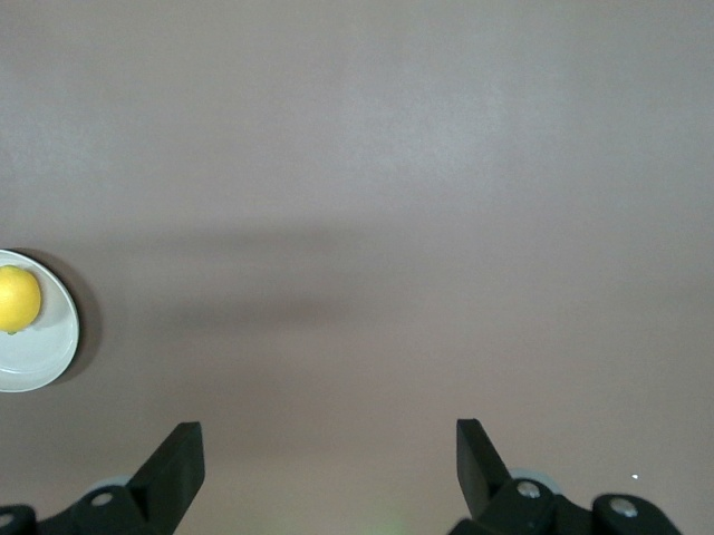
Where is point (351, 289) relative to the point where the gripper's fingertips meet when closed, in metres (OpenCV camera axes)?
(0.001, -0.033, 0.419)

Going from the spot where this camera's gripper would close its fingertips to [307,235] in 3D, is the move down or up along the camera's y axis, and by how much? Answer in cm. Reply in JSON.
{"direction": "up", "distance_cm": 10.4}

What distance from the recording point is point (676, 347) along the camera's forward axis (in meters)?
0.60

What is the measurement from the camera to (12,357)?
0.60 metres

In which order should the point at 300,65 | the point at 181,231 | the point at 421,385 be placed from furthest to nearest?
the point at 421,385, the point at 181,231, the point at 300,65

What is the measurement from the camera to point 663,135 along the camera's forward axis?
1.765 feet

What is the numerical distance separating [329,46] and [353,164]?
14.2cm

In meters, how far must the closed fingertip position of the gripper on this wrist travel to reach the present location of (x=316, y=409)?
0.48

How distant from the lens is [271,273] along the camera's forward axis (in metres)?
0.58

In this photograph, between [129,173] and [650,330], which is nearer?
[129,173]

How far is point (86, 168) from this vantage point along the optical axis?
55.0cm

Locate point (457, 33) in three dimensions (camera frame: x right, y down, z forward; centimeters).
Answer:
(11.8, -28.3, 51.4)

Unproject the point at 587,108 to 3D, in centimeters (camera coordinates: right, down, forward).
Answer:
(28.3, -20.0, 53.2)

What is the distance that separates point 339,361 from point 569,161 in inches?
15.83

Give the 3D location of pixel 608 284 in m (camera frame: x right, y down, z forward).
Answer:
(0.337, 0.021, 0.580)

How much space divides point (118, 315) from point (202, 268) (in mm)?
140

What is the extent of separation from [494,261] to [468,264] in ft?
0.12

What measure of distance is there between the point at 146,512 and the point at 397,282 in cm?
48.4

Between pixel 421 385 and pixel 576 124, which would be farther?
pixel 421 385

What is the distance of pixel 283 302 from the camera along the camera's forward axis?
587mm

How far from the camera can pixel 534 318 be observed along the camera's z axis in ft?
1.94

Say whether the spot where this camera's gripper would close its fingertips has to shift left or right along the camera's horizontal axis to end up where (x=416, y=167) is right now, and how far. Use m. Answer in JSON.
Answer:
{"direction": "right", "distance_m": 0.083}

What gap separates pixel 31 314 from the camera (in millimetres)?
560

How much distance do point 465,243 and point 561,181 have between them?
0.14 metres

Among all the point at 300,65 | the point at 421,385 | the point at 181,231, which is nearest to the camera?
the point at 300,65

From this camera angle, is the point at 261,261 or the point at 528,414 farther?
the point at 528,414

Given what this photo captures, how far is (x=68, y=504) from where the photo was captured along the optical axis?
2.153 ft
